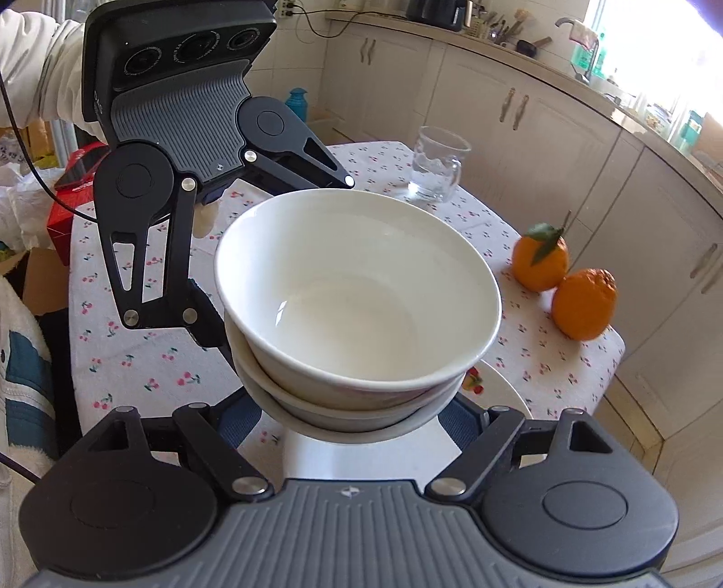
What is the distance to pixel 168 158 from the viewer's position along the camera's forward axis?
0.434 feet

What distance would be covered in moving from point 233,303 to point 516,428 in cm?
8.8

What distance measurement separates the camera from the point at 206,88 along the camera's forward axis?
0.441 ft

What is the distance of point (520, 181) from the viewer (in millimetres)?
1042

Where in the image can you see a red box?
(63, 217)

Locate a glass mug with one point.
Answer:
[436,163]

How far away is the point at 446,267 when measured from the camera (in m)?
0.140

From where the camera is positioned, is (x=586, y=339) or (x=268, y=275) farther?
(x=586, y=339)

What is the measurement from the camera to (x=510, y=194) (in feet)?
3.603

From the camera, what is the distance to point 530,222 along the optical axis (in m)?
1.074

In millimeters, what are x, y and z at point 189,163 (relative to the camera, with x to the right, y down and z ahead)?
(-78, -71, 139)

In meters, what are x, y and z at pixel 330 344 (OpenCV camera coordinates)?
(-0.008, 0.013, 0.135)

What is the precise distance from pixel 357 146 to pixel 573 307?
461 millimetres

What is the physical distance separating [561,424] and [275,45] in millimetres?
2011

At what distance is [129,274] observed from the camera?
0.985 feet

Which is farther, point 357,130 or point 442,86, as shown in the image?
point 357,130

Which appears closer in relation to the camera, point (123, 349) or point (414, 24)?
point (123, 349)

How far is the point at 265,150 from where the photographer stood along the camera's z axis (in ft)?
0.542

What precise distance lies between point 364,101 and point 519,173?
3.065ft

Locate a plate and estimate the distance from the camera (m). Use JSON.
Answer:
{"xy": [502, 385], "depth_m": 0.244}
